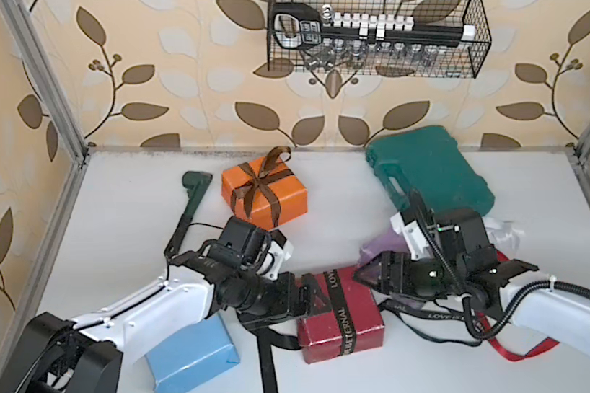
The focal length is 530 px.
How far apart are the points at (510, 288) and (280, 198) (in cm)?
50.7
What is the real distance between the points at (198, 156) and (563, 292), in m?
0.84
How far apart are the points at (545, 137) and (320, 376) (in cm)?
77.3
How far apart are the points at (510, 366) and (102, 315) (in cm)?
69.4
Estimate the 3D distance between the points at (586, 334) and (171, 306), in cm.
43.0
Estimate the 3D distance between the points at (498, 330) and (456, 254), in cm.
14.3
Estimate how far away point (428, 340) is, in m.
0.93
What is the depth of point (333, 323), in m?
0.87
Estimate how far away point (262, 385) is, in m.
0.88
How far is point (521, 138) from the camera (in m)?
1.24
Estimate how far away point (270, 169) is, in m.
1.07
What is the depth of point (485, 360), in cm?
91.3
